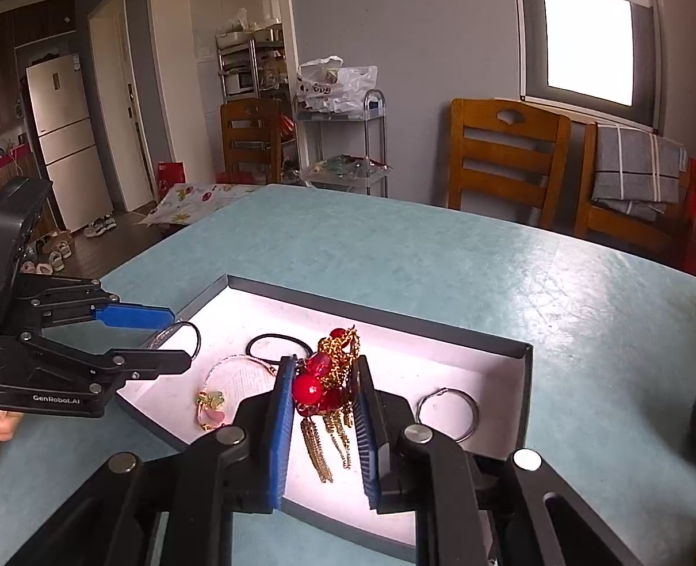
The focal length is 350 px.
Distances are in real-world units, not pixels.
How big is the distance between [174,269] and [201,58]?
7.654 ft

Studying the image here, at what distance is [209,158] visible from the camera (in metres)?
2.349

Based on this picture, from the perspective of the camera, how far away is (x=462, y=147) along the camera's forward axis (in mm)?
1110

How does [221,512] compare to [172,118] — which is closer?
[221,512]

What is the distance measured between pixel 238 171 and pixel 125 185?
1856 millimetres

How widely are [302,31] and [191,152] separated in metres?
1.354

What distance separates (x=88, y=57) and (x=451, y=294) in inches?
141.12

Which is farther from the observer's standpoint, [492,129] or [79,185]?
[79,185]

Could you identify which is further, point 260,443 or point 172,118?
point 172,118

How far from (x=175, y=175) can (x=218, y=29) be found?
118.4cm

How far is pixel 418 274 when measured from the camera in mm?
409

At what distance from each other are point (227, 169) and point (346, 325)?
169.7 centimetres

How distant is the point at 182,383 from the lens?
0.275 meters

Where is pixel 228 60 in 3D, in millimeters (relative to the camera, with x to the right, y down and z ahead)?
(-841, -1634, 2112)

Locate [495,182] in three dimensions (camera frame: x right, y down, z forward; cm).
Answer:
(50.5, -33.7, 109.6)

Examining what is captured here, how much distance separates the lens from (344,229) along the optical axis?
513mm

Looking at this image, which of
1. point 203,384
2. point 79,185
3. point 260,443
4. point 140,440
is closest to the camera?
point 260,443

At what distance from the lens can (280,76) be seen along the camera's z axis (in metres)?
2.267

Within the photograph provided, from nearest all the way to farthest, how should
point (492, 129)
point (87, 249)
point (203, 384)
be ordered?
point (203, 384)
point (492, 129)
point (87, 249)

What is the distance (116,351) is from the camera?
17.0 centimetres

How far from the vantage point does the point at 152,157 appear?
2263mm

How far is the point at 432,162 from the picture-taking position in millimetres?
1276

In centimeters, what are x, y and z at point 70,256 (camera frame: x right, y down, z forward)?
(-222.8, -22.0, 220.8)
